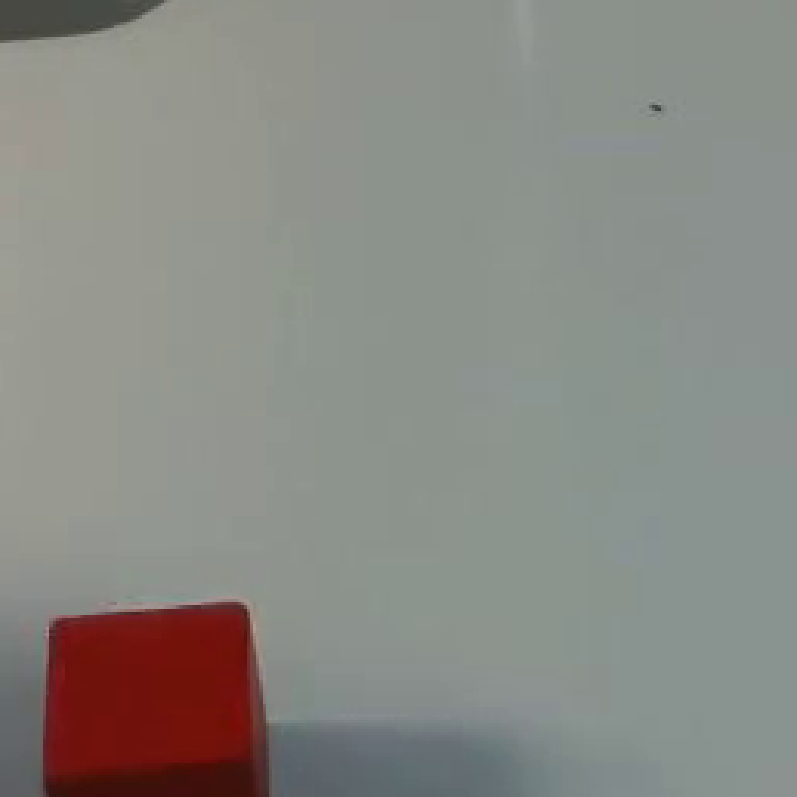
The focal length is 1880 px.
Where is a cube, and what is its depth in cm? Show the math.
Location: (156, 752)
Edge pixels: (45, 756), (264, 737)
Size in the image = sqrt((264 - 45)^2 + (756 - 737)^2) = 220 px
Physical size ≈ 5.1 cm
Depth = focal length * physical size / size in the image = 1880 * 5.1 / 220 = 43.6 cm
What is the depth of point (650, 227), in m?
0.629
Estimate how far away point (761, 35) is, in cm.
69.7
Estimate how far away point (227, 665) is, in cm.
44.7
